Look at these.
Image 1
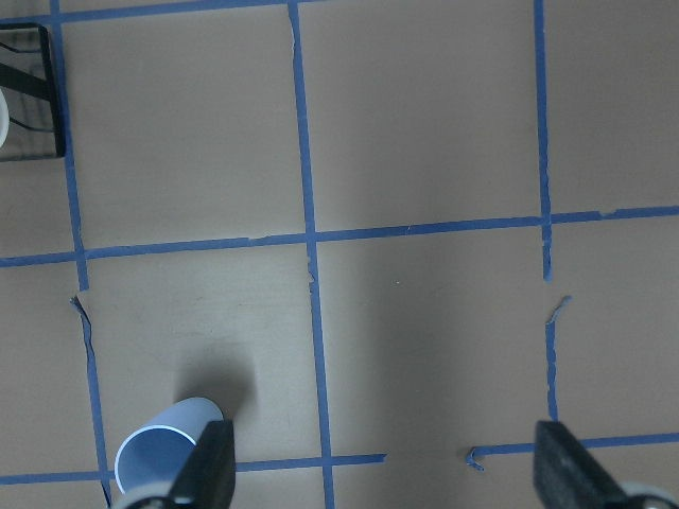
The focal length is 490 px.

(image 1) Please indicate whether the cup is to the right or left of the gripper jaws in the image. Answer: Left.
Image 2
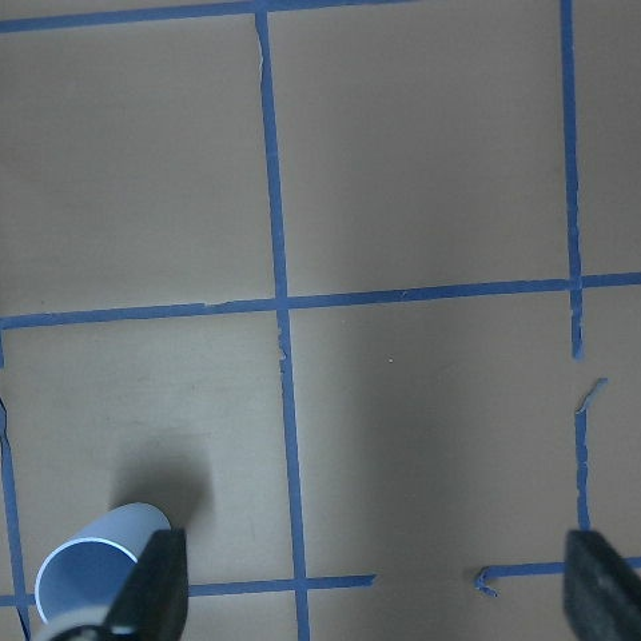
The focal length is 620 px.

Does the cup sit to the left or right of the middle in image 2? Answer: Left.
